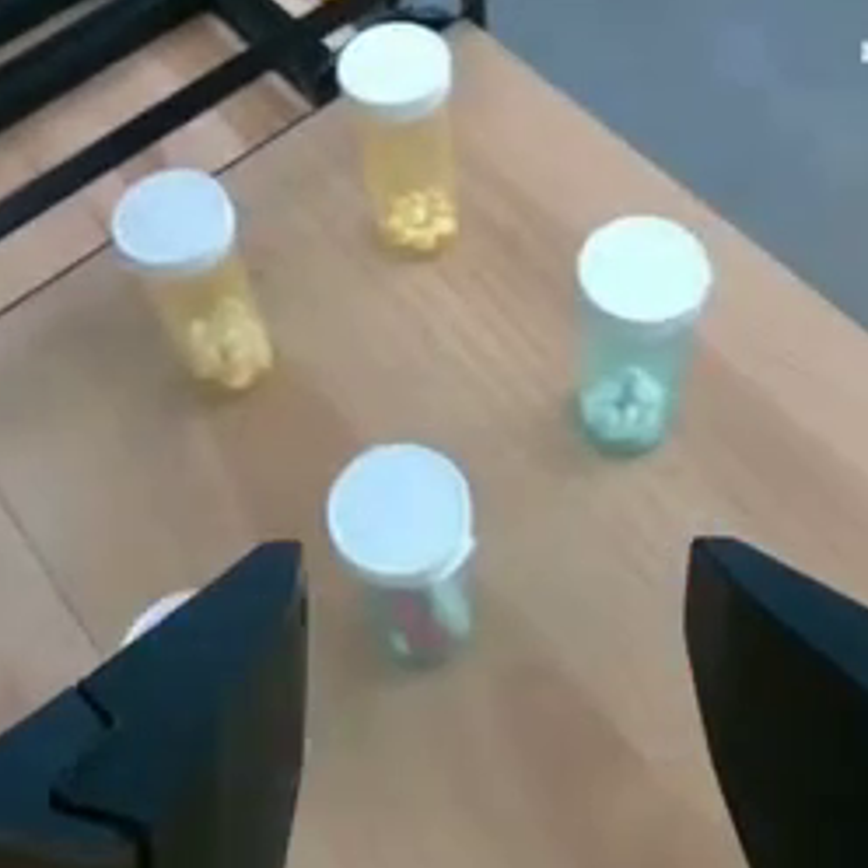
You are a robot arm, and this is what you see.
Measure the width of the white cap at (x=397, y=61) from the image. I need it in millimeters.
26 mm
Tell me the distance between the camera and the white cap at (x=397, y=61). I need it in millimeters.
266 mm
